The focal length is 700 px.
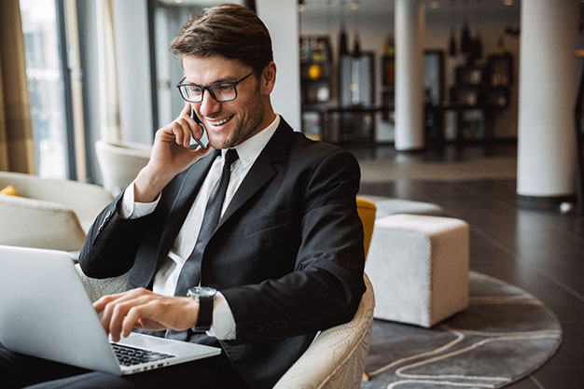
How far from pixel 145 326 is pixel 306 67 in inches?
709

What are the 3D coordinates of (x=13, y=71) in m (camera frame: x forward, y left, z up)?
(5.17, 2.07, 0.92)

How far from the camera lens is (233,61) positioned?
1677mm

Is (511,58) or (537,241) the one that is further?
(511,58)

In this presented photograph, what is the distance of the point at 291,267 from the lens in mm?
1685

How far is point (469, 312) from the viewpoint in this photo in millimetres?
3973

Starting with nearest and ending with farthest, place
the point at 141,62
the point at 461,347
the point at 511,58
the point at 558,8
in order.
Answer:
1. the point at 461,347
2. the point at 558,8
3. the point at 141,62
4. the point at 511,58

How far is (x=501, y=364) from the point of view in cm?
316

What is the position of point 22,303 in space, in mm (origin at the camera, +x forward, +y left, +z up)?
(1400, 542, -220)

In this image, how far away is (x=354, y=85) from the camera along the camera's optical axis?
19.2 meters

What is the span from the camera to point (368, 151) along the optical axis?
1620cm

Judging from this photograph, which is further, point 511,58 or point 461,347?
point 511,58

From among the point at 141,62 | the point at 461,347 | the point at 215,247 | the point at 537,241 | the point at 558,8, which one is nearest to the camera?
the point at 215,247

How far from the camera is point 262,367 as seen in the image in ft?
5.10

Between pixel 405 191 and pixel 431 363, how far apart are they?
238 inches

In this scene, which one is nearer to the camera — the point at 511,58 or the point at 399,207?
the point at 399,207

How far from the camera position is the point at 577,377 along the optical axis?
9.85ft

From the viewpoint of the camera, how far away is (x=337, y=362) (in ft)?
4.50

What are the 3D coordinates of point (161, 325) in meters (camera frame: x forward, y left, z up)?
(1.36, 0.25, -0.25)

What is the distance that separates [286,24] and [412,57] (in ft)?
24.5

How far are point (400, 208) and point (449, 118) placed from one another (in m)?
15.3

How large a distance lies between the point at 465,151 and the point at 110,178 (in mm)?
11665

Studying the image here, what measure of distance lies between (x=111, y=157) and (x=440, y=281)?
268 centimetres
